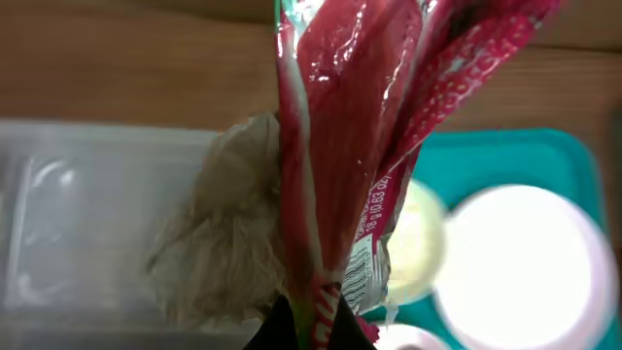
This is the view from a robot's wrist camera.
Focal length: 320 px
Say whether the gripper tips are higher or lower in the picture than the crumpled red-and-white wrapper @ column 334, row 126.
lower
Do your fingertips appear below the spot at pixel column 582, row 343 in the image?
no
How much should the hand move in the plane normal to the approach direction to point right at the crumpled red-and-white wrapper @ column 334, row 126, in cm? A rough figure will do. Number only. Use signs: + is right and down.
[1, -5]
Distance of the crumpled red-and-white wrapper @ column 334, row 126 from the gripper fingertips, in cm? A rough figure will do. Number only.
5
